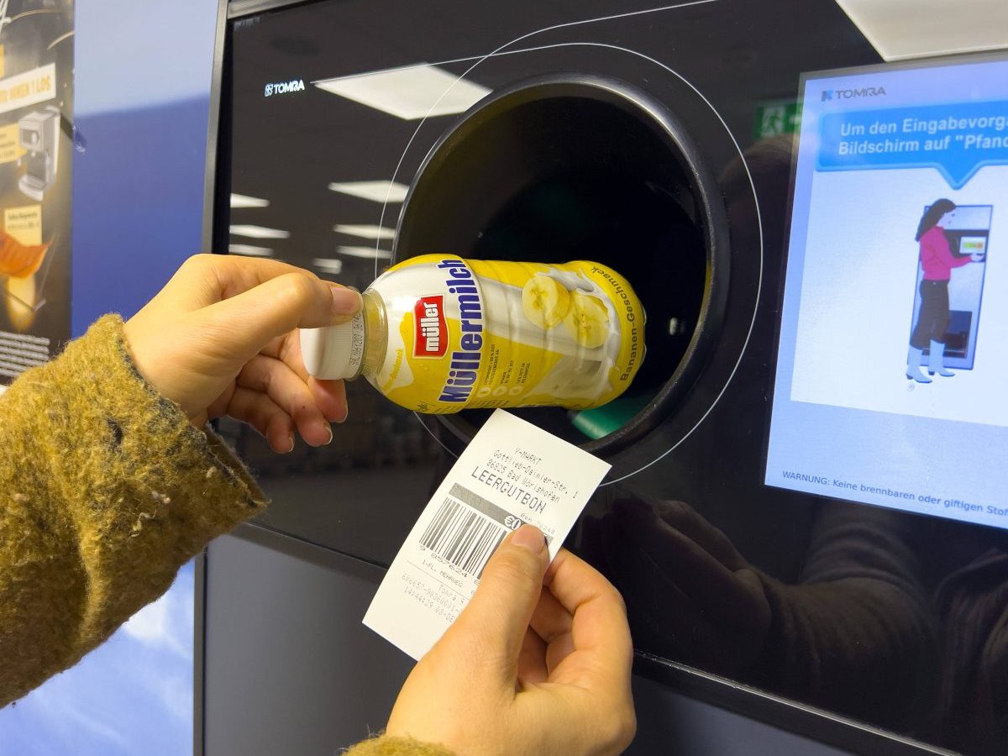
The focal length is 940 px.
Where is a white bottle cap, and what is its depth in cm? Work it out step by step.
Location: (333, 349)
Edges: (304, 364), (363, 334)
Span in pixels = sqrt((363 - 304)^2 + (364 - 334)^2) = 66 px
Real span: about 2.8 cm
Depth = focal length * real span / span in pixels = 940 * 2.8 / 66 = 39.9 cm
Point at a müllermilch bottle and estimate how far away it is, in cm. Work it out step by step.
Location: (489, 333)
Edges: (301, 339), (643, 331)
Span in pixels = sqrt((643 - 301)^2 + (339 - 331)^2) = 342 px
Real span: about 15.5 cm
Depth = focal length * real span / span in pixels = 940 * 15.5 / 342 = 42.6 cm
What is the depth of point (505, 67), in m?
0.46
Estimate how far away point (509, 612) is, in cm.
37.3
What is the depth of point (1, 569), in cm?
40.8
